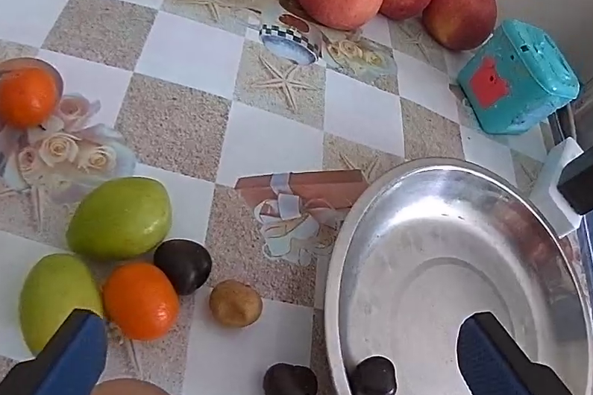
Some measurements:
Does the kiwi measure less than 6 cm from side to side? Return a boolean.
true
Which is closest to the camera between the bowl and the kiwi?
the kiwi
